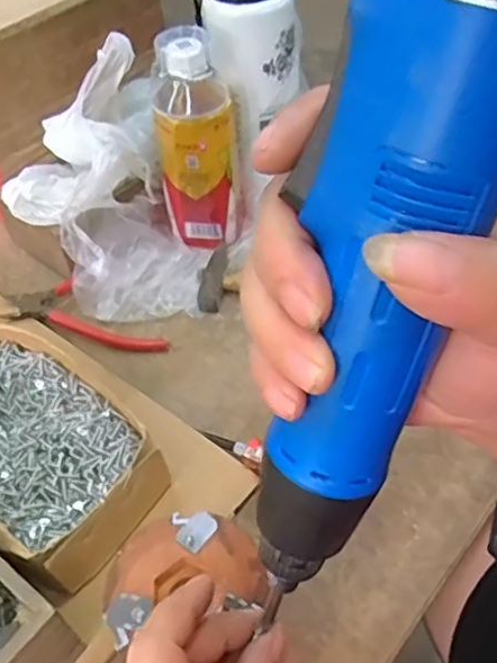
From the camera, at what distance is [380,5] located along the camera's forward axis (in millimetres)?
134

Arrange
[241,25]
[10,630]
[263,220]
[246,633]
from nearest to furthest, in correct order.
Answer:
[263,220] < [246,633] < [10,630] < [241,25]

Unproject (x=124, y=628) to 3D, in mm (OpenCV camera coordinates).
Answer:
(-57, 137, 310)

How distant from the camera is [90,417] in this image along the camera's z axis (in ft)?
1.452

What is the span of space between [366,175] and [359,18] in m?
0.033

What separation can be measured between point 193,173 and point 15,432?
0.249 m

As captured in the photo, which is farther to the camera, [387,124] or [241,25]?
[241,25]

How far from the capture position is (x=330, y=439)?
18.3 cm

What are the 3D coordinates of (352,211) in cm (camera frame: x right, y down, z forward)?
(2.4, -2.8, 15.4)

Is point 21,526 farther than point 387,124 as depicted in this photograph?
Yes

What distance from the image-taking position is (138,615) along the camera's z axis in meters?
0.312

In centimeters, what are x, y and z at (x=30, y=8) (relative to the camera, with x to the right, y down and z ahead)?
(-16.4, -24.4, 50.0)

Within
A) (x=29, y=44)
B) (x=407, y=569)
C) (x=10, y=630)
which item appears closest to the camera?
(x=10, y=630)

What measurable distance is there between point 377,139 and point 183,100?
0.412 metres

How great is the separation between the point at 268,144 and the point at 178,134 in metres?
0.389

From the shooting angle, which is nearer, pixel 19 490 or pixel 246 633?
pixel 246 633

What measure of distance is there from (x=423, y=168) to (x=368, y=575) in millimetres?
333

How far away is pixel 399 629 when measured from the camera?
39.2cm

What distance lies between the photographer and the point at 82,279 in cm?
55.3

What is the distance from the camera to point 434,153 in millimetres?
139

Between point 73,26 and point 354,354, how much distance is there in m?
0.518

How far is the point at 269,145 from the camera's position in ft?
0.528

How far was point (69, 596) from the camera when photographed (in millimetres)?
400
